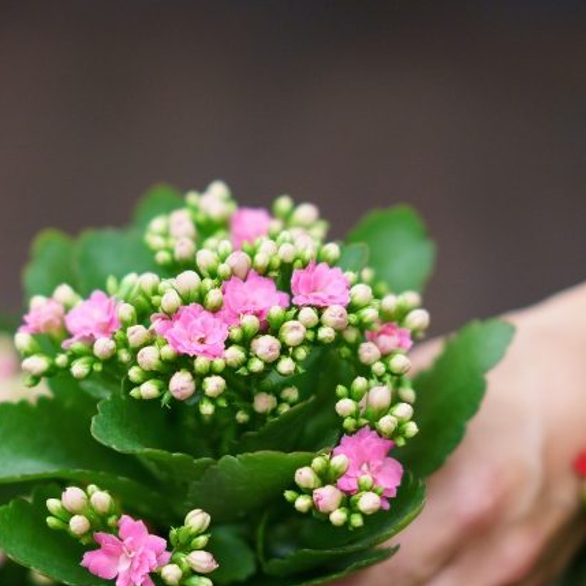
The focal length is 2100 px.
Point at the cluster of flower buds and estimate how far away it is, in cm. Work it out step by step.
Location: (239, 327)
Endpoints: (30, 303), (424, 333)
Size in pixels = √((424 - 30)² + (333 - 303)²) = 395 px
True size ≈ 12.2 cm
Depth = focal length · true size / size in pixels = 2100 · 12.2 / 395 = 64.9 cm
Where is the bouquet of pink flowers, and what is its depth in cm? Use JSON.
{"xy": [226, 399], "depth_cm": 65.3}
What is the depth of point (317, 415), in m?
0.689
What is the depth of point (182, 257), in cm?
66.3
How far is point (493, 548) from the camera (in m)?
0.747
